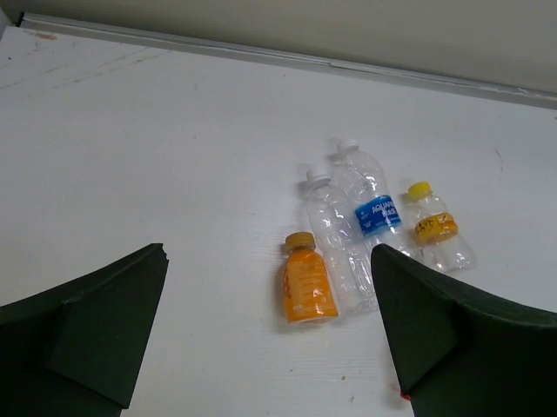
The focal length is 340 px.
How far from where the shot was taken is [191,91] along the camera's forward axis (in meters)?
0.534

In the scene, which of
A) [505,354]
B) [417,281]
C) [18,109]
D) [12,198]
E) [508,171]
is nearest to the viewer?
[505,354]

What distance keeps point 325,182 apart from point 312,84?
19.4cm

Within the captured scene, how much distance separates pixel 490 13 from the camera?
533mm

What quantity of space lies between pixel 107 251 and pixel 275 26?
43.8 centimetres

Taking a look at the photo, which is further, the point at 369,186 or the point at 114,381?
the point at 369,186

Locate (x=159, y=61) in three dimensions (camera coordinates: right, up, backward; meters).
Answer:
(-0.194, 0.244, -0.541)

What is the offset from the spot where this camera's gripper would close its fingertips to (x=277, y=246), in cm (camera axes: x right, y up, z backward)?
(0.1, -3.0, -33.1)

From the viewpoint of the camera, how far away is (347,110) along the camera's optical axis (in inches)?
22.70

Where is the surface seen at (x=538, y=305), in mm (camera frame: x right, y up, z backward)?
(401, -144, -525)

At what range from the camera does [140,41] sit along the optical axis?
550mm

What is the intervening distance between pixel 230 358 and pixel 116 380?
34.5cm

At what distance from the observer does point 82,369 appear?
0.088m

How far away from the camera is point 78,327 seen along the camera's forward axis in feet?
0.284

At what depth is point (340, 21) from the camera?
55.0 centimetres

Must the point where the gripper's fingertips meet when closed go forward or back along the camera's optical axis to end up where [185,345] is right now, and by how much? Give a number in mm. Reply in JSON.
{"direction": "forward", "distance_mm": 270}

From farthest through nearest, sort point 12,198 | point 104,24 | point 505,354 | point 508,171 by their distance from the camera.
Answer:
point 508,171 → point 104,24 → point 12,198 → point 505,354

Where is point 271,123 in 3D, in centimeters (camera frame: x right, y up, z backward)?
(-1.6, 14.3, -54.2)

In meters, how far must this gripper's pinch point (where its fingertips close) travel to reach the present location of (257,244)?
0.329

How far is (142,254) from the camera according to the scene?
0.128m

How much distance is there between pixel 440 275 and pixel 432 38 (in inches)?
24.09

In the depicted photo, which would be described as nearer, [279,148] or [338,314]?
[338,314]

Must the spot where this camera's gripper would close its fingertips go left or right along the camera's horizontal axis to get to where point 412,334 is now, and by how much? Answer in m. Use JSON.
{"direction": "right", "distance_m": 0.046}

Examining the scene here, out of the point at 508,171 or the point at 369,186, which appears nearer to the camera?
the point at 369,186

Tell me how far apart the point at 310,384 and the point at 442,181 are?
383mm

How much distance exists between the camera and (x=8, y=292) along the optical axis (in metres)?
0.403

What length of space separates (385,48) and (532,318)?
2.086 ft
